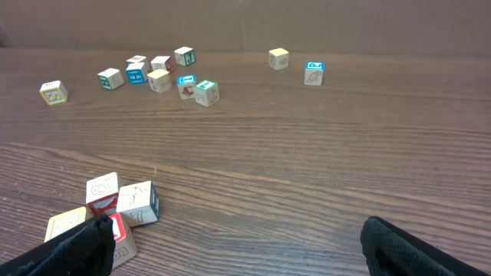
Question: What lateral offset do the fingertips have to make up to be aligned with the white cube located at (314, 66)?
a. 0.119 m right
b. 0.119 m left
Answer: a

Question: How far apart sideways are the gripper tips and the cream cube located at (139, 209), and in what direction?
a. 0.097 m left
b. 0.097 m right
Answer: a

Question: How much distance separates the camera from the white cube located at (314, 66)?
a. 0.421 m
b. 0.221 m
c. 1.533 m
d. 0.803 m
Answer: a

Question: Along the gripper's forward direction, how far do the fingertips have left to the cream cube located at (139, 209)?
a. 0.108 m
b. 0.228 m
Answer: a

